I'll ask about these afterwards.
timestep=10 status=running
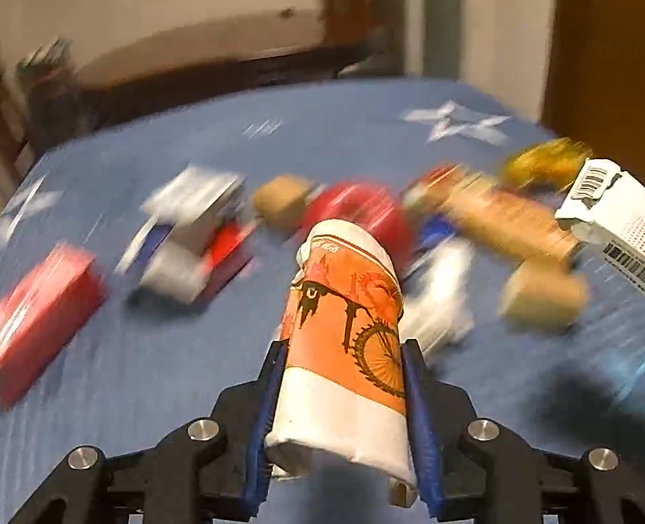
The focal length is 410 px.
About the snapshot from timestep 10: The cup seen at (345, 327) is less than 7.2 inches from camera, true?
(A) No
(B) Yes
B

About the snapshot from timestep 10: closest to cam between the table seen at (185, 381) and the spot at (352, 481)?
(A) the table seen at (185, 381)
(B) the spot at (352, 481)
B

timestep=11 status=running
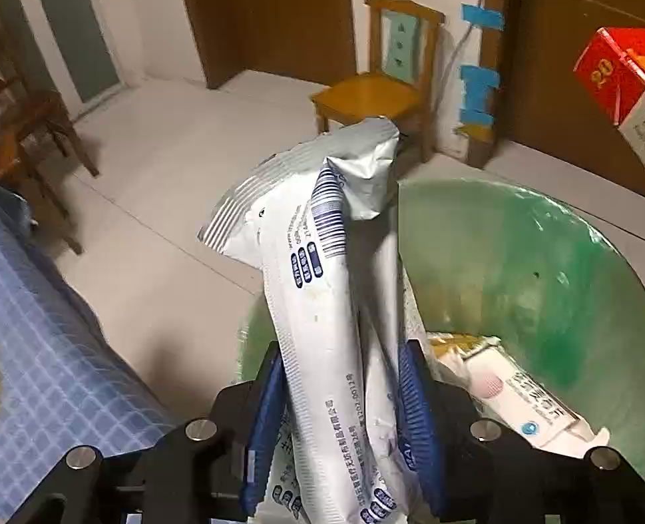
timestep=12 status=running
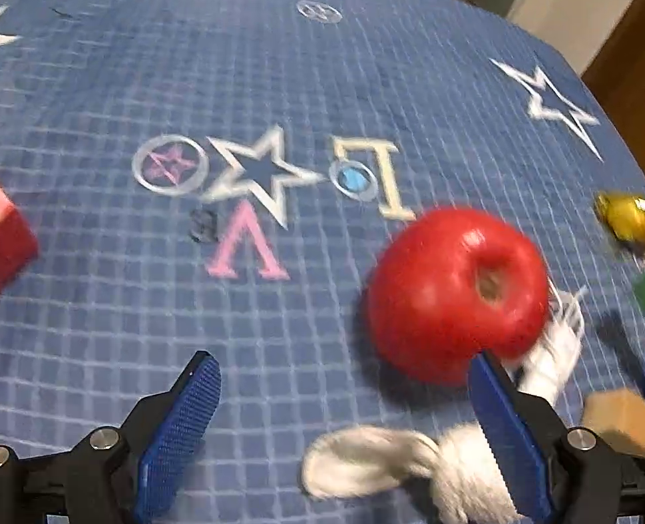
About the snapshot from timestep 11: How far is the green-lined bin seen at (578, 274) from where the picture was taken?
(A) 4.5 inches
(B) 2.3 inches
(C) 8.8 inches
C

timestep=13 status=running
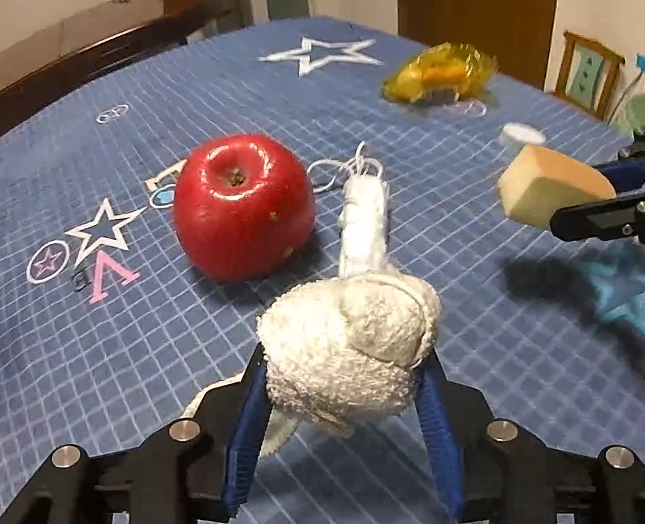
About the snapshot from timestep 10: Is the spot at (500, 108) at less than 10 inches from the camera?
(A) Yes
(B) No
B

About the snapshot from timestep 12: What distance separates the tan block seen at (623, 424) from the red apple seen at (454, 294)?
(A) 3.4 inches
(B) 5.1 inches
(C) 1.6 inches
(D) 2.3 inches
B

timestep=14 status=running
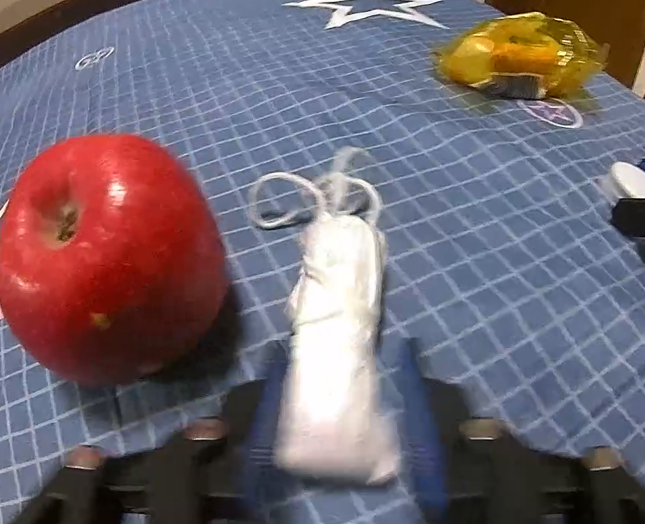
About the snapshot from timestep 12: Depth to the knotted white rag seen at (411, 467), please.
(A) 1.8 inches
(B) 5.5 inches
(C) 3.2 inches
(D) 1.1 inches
B

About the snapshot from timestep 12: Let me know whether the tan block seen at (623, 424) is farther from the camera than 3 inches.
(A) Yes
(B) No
A

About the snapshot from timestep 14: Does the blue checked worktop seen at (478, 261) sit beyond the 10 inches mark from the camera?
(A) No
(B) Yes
A

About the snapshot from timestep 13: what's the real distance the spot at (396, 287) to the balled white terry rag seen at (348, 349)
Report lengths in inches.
0.8 inches

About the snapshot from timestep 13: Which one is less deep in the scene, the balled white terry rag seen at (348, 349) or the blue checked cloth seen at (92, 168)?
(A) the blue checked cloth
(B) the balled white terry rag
B

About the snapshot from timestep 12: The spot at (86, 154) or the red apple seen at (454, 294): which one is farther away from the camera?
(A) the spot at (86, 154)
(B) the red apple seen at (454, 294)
A

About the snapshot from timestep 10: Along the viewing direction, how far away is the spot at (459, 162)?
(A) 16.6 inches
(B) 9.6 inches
A

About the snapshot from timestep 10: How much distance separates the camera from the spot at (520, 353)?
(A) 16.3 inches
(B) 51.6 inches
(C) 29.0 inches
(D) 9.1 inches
D

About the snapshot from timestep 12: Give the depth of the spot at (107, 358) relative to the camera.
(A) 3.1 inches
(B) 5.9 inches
B

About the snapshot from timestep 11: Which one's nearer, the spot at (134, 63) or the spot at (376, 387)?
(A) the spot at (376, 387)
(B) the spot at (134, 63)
A

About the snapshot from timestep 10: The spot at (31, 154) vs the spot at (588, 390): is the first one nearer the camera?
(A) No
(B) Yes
A

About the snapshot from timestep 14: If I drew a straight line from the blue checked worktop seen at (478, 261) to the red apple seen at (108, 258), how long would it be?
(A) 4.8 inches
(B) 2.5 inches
A

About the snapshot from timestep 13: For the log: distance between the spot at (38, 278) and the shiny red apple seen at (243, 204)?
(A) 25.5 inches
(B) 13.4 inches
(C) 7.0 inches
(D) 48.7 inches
C

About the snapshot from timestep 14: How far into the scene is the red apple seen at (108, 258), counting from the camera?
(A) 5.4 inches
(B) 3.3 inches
B

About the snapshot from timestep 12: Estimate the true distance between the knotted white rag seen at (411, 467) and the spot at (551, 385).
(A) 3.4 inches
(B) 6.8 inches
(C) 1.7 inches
A

